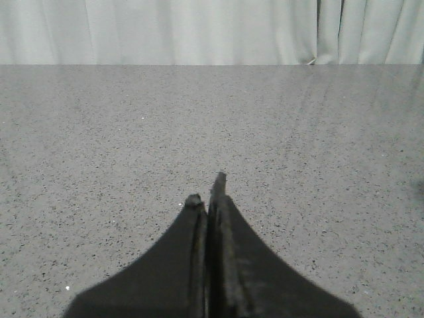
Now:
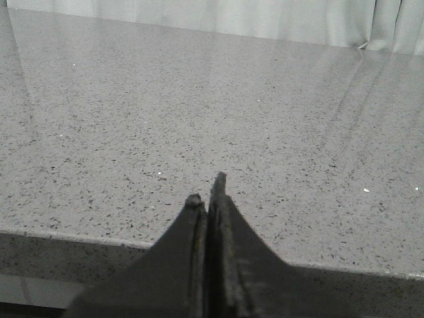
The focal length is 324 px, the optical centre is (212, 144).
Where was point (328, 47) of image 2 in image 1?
[280, 66]
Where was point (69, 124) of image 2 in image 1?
[50, 219]
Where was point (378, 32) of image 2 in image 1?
[324, 47]
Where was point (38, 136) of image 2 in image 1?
[24, 238]
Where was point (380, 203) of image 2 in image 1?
[313, 259]
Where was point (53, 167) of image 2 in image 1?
[43, 273]
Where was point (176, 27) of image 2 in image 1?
[137, 64]
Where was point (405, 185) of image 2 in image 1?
[334, 236]
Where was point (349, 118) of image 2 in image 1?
[294, 163]
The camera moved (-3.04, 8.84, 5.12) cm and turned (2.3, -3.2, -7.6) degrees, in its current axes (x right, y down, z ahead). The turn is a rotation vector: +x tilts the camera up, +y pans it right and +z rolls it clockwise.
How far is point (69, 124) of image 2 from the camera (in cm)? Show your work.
Same point in image 1: (50, 219)
Lens distortion: small
Corrected for the turn = (50, 219) rotated by (-2.3, 3.2, 7.6) degrees = (62, 210)
Shift in y = 210 - 124 = 86 px
Pixels from centre = 210 - 144 = 66 px
Depth = (focal length × move down - pixels from centre × move ahead) / shift = (324 × 8.84 - 66 × 5.12) / 86 = (2864.16 - 337.92) / 86 = 2526.24 / 86 = 29.4 cm
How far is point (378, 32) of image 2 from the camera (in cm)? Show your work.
Same point in image 1: (324, 47)
Lens distortion: small
Corrected for the turn = (324, 47) rotated by (-2.3, 3.2, 7.6) degrees = (355, 76)
Shift in y = 76 - 32 = 44 px
Pixels from centre = 76 - 144 = -68 px
Depth = (focal length × move down - pixels from centre × move ahead) / shift = (324 × 8.84 - (-68) × 5.12) / 44 = (2864.16 - (-348.16)) / 44 = 3212.32 / 44 = 73.0 cm
